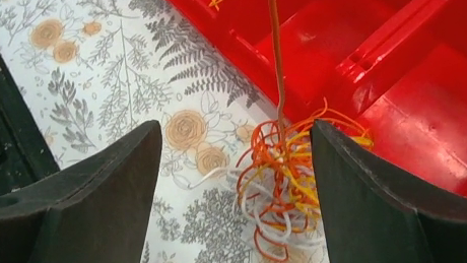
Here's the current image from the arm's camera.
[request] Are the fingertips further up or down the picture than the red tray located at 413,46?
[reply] Down.
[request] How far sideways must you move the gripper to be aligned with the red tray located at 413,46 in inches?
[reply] 5.5 in to the right.
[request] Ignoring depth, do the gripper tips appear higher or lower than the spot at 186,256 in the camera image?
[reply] Higher.
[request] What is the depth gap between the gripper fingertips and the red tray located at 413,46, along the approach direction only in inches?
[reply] 5.7 in.
